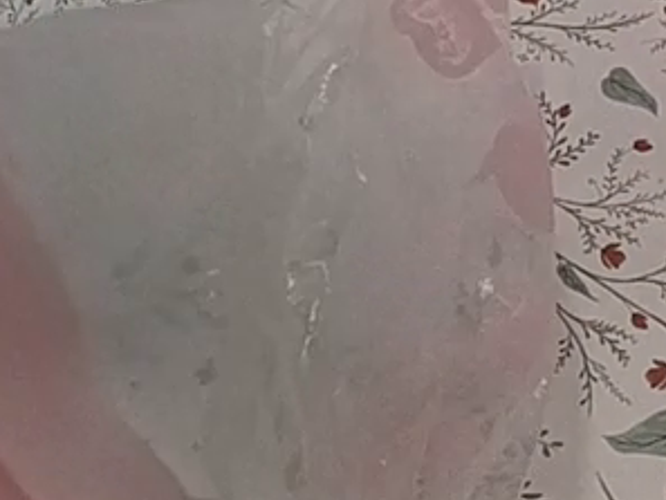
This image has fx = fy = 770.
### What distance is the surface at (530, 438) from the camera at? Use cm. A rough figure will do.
30 centimeters

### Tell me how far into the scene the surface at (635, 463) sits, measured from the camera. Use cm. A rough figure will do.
28 centimeters

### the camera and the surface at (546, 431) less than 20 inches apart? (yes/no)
Yes

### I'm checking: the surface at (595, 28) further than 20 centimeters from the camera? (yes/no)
Yes

